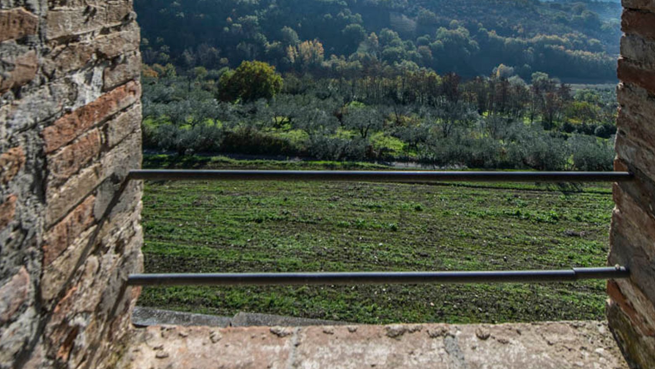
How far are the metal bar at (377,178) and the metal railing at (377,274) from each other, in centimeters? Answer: 18.7 cm
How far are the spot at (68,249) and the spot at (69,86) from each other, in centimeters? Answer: 30.0 cm
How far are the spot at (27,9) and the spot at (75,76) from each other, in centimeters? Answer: 14.0 cm
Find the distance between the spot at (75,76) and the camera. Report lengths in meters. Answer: 1.153 m
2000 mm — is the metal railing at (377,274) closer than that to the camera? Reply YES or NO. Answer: YES
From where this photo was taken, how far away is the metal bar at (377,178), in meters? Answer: 1.208 m
